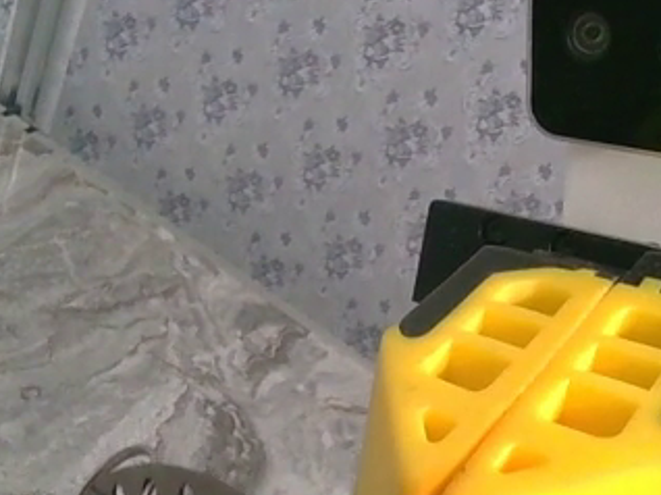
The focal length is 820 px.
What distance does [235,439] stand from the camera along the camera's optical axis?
0.577 m

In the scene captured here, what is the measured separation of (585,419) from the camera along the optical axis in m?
0.108

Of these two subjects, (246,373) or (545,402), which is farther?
(246,373)

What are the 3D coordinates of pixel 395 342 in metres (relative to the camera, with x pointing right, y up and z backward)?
(0.010, -0.014, -0.121)

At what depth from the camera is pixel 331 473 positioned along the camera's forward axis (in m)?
0.586

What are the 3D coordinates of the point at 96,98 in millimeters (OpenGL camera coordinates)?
(-229, 146, -843)

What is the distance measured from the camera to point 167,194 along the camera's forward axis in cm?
84.3

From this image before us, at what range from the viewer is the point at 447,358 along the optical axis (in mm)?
119

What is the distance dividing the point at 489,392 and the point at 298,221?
68.4cm

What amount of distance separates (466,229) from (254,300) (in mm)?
559

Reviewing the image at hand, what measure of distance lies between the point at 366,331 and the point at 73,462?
1.146 feet

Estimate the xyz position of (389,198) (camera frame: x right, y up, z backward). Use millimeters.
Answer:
(55, 43, -740)

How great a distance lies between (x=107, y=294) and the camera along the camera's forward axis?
648 millimetres

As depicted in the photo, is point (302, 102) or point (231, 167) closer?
point (302, 102)

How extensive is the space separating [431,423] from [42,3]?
0.793 metres

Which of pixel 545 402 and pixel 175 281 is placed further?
pixel 175 281

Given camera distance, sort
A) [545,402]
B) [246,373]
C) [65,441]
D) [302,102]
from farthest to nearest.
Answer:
[302,102]
[246,373]
[65,441]
[545,402]

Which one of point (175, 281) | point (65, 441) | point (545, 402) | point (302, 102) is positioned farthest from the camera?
point (302, 102)

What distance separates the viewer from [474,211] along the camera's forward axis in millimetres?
170

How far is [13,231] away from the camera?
66.1 centimetres

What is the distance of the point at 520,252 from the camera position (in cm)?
15.0

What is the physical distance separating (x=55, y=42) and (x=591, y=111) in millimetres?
764

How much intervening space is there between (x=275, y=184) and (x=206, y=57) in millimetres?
131
